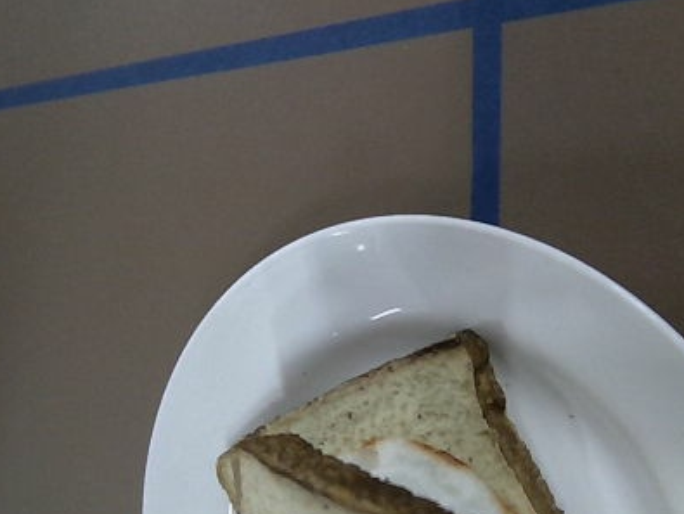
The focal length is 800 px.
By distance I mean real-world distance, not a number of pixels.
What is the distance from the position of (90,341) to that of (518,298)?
220 millimetres

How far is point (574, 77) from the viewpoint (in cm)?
24.4

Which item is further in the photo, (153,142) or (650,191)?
(153,142)

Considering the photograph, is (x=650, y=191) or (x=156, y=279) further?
(x=156, y=279)

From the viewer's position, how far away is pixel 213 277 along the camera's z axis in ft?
1.065

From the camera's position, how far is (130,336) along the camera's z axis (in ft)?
1.153

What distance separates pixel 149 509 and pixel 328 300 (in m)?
0.110

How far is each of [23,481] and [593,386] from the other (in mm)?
295

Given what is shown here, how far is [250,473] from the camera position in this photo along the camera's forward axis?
0.210 metres

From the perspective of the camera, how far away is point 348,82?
291mm

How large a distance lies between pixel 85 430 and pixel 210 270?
0.106m

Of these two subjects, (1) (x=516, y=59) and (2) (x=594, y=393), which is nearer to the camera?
(2) (x=594, y=393)

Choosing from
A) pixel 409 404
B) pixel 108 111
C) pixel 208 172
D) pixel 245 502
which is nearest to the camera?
pixel 245 502

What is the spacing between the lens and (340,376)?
0.269 meters

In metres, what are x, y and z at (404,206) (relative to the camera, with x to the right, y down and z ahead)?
(0.021, -0.017, 0.276)

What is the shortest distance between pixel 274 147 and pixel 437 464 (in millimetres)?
142

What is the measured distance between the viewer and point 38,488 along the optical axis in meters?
0.384

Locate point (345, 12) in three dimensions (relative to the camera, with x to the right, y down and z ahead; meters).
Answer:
(0.001, -0.087, 0.293)

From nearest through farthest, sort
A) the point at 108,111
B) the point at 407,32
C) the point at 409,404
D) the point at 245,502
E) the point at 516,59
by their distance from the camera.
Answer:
the point at 245,502 → the point at 409,404 → the point at 516,59 → the point at 407,32 → the point at 108,111

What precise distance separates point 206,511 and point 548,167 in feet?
0.559

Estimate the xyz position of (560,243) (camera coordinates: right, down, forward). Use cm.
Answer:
(6.7, -0.4, 24.3)

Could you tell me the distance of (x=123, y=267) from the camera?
356mm

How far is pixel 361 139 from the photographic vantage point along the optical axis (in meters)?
0.287
